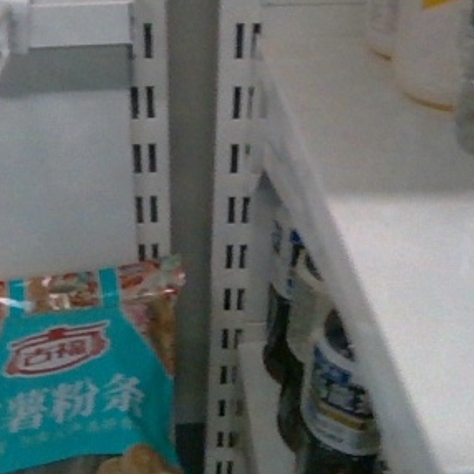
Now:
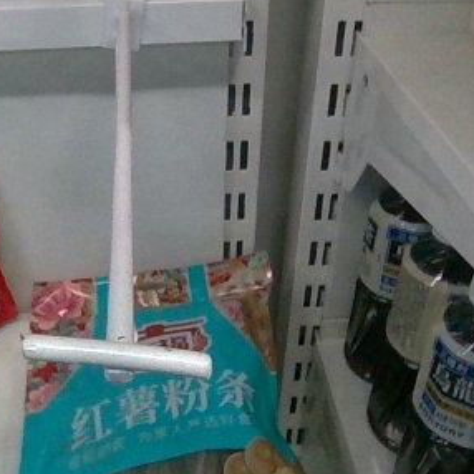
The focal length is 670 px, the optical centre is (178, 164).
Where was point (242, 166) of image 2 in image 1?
[152, 169]
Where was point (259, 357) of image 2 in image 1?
[157, 361]
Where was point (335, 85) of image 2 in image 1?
[238, 87]
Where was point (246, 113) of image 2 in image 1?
[151, 116]
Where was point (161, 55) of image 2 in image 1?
[58, 58]
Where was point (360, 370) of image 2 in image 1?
[276, 374]
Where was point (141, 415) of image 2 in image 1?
[27, 419]
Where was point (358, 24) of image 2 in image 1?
[256, 26]
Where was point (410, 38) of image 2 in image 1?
[307, 41]
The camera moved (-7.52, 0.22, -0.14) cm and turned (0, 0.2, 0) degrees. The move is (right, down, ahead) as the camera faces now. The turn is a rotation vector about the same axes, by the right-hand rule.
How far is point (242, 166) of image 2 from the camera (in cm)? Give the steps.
In image 1: (152, 169)
Lens distortion: small
Without the rotation = (152, 169) rotated by (0, -0.2, 0) degrees = (150, 169)
Disparity in x = 150 - 242 = -92 px
Pixels from centre = 150 - 178 = -28 px
Depth = (focal length × move right - pixels from centre × move ahead) / disparity = (670 × (-7.52) - (-28) × (-0.14)) / (-92) = (-5038.4 - 3.92) / (-92) = -5042.32 / (-92) = 54.8 cm
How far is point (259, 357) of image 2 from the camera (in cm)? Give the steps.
In image 1: (157, 361)
Lens distortion: small
Without the rotation = (157, 361) rotated by (0, -0.2, 0) degrees = (155, 361)
Disparity in x = 155 - 259 = -104 px
Pixels from centre = 155 - 178 = -23 px
Depth = (focal length × move right - pixels from centre × move ahead) / disparity = (670 × (-7.52) - (-23) × (-0.14)) / (-104) = (-5038.4 - 3.22) / (-104) = -5041.62 / (-104) = 48.5 cm
